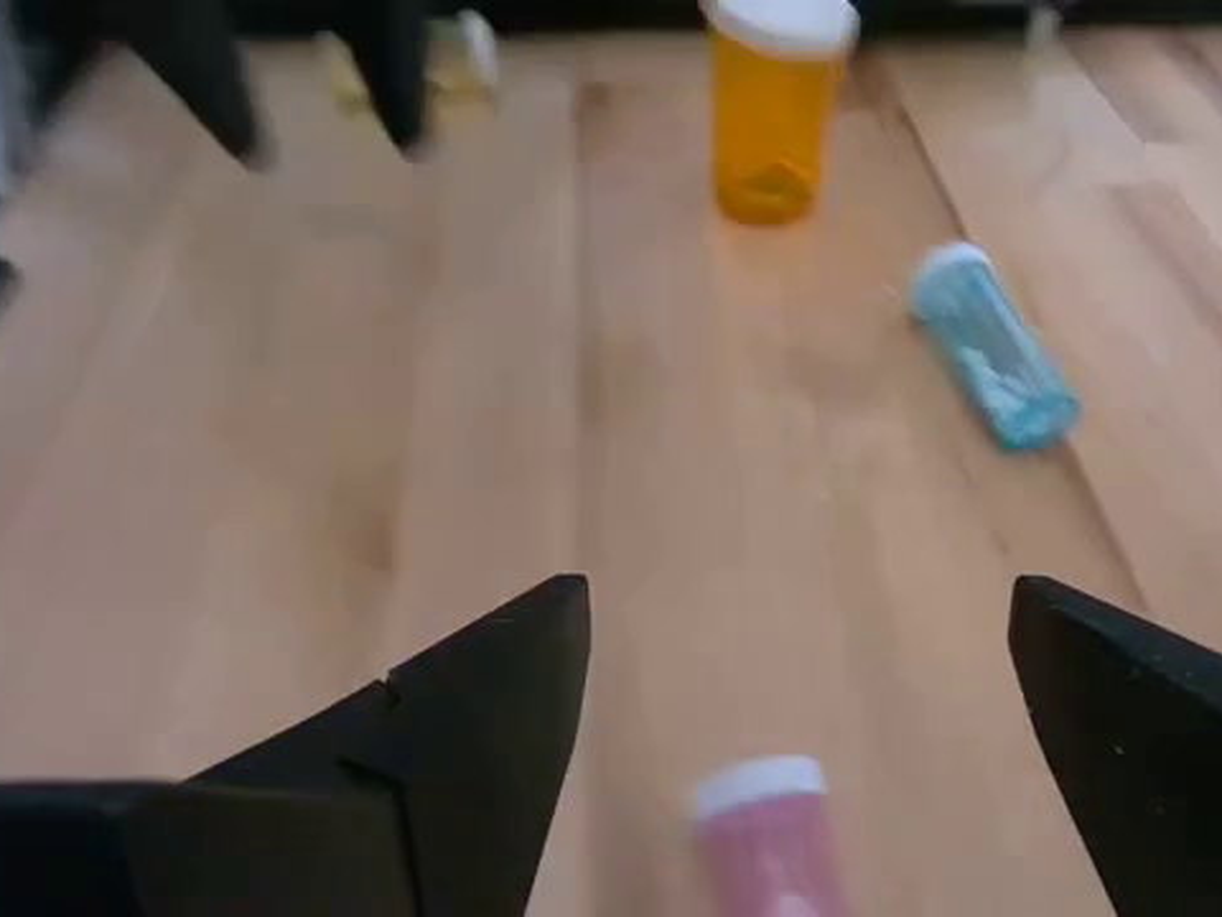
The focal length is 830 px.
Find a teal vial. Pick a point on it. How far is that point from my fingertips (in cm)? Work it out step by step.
Where the fingertips would meet: at (813, 603), depth ≈ 10.9 cm
Teal vial: at (994, 345), depth ≈ 23.9 cm
Ahead = object depth - fingertip depth = 23.9 - 10.9 = 13.0 cm
Right of the fingertips ≈ 6.5 cm
Down from the fingertips ≈ -5.2 cm
Distance = √(ahead² + right² + down²) = √(13.0² + 6.5² + (-5.2)²) = 15.4 cm
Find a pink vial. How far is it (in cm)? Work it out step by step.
Position in the image: (765, 829)
Edges: (698, 854), (831, 831)
Span in pixels = √((831 - 698)² + (854 - 831)²) = 135 px
Actual span ≈ 2.7 cm
Distance from the camera = focal length · actual span / span in pixels = 830 · 2.7 / 135 = 16.6 cm
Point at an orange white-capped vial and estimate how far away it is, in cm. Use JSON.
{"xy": [777, 103], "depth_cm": 26.1}
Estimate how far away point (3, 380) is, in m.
0.233
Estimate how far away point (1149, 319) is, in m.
0.271
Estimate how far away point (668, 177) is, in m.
0.309
